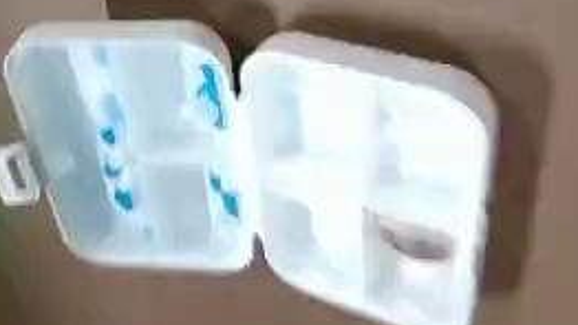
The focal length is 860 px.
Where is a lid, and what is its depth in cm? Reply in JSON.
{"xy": [351, 151], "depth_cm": 26.0}
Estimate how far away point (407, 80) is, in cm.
22.6
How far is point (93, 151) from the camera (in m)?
0.313
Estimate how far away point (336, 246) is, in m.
0.289
